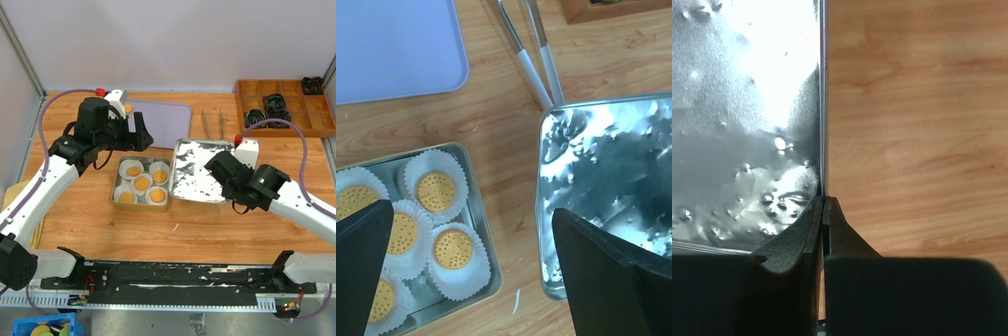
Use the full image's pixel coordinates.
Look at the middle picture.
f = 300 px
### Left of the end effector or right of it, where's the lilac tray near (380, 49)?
Left

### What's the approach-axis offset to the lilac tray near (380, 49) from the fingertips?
Around 275 mm

